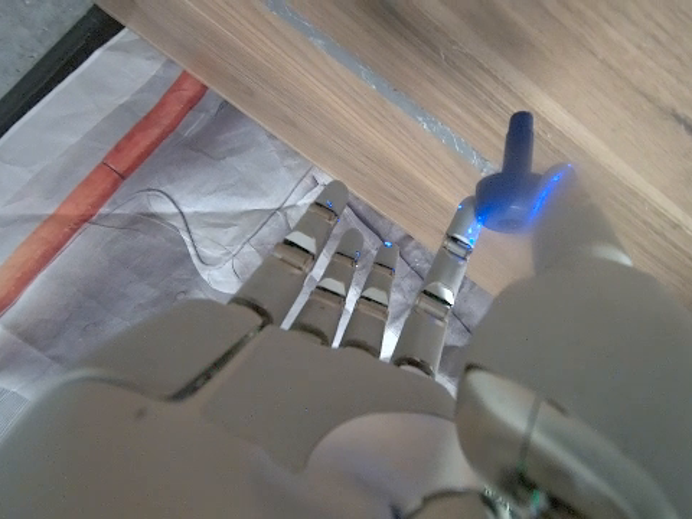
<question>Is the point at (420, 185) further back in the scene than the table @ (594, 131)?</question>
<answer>yep</answer>
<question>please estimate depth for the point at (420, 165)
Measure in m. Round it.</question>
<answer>0.32 m</answer>
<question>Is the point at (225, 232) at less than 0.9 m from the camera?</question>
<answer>yep</answer>
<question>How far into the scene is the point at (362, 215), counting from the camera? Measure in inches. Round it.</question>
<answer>20 in</answer>
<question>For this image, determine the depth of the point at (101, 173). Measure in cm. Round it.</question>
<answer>48 cm</answer>
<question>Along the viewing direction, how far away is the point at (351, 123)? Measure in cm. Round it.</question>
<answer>34 cm</answer>
